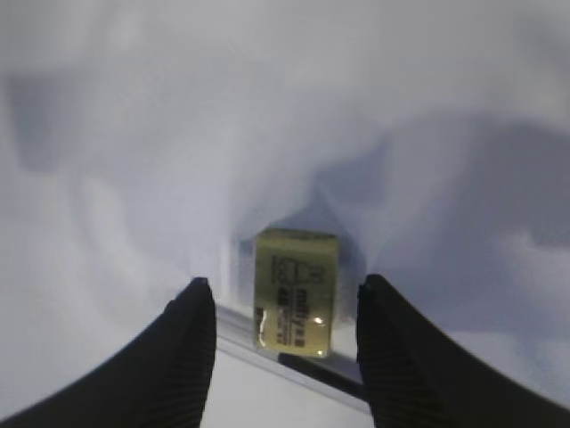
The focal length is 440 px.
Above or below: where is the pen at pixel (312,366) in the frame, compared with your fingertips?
Below
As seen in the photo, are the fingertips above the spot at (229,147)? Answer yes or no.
No
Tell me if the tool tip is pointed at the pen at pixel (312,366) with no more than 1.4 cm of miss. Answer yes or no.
No
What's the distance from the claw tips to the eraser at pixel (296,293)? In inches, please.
0.2 in
